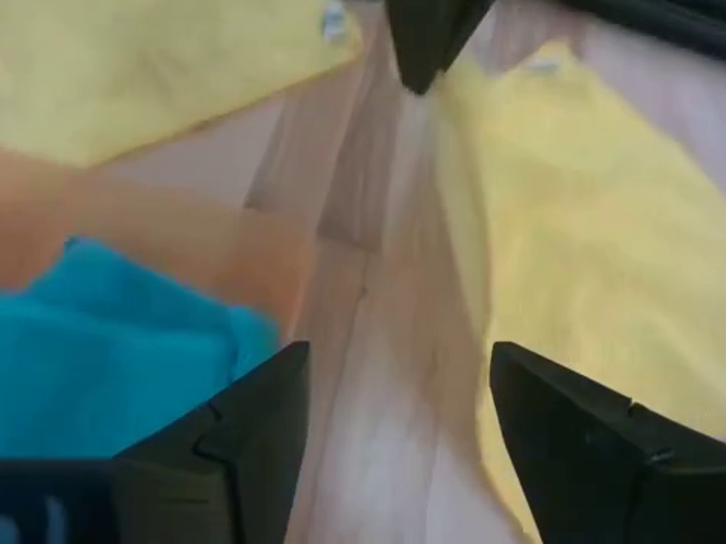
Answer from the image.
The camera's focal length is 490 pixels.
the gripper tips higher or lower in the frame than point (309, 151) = Lower
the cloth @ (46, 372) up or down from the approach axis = Down
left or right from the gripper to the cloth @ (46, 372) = Left
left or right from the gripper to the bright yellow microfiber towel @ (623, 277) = Right
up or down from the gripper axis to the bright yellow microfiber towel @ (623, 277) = Down
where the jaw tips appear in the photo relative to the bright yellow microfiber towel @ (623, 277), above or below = Below
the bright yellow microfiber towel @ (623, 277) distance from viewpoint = 12.1 inches
